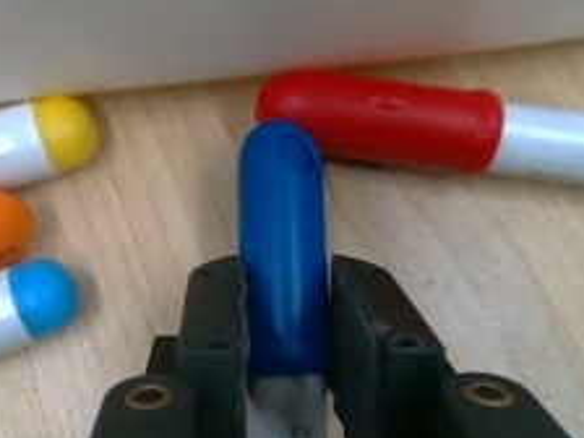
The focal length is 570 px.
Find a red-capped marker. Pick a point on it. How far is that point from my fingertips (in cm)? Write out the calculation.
Where the fingertips would meet: at (283, 296), depth ≈ 11.2 cm
Red-capped marker: at (376, 121), depth ≈ 11.1 cm
Forward = object depth - fingertip depth = 11.1 - 11.2 = -0.1 cm
Right of the fingertips ≈ 1.8 cm
Down from the fingertips ≈ -3.4 cm
Distance = √(forward² + right² + down²) = √((-0.1)² + 1.8² + (-3.4)²) = 3.8 cm
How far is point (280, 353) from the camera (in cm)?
8.3
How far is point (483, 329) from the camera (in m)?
0.12
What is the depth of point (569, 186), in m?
0.12
